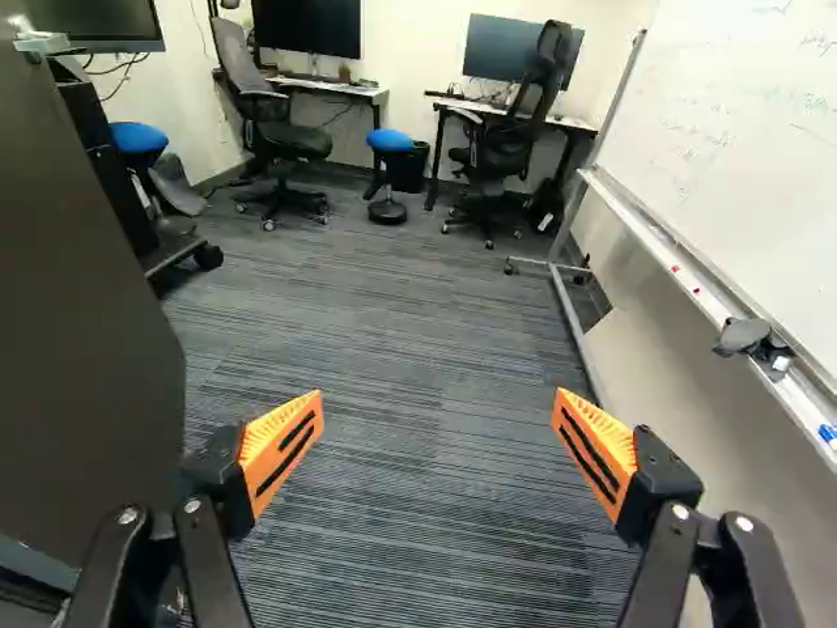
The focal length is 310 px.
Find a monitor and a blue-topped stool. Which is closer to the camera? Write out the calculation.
Monitor: pixel (321, 26), depth ≈ 226.8 cm
Blue-topped stool: pixel (411, 170), depth ≈ 286.2 cm
Compare the depths: 226.8 < 286.2
Answer: monitor
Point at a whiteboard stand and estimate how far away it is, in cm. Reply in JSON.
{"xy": [570, 208], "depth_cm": 178.1}
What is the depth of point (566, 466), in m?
1.100
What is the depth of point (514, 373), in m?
1.399
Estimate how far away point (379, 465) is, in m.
1.023
